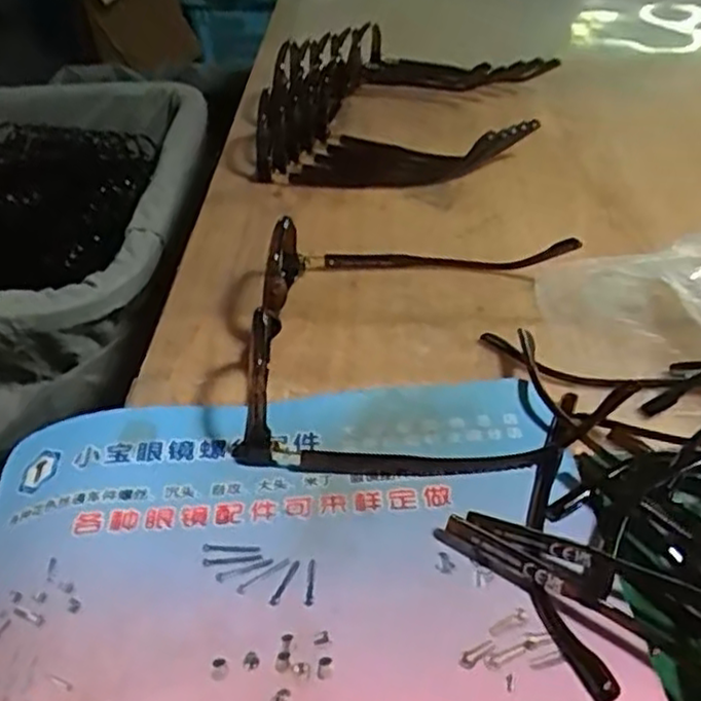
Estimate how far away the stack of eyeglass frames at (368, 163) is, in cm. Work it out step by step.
Endpoints: (256, 123), (539, 123)
Actual span ≈ 20.1 cm
Span in the image = 539 - 256 = 283 px
Focal length ≈ 740 px
Depth = focal length * actual span / span in the image = 740 * 20.1 / 283 = 52.6 cm
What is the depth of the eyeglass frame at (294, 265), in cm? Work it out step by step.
Endpoints: (268, 246), (581, 246)
Actual span ≈ 14.3 cm
Span in the image = 581 - 268 = 313 px
Depth = focal length * actual span / span in the image = 740 * 14.3 / 313 = 33.8 cm
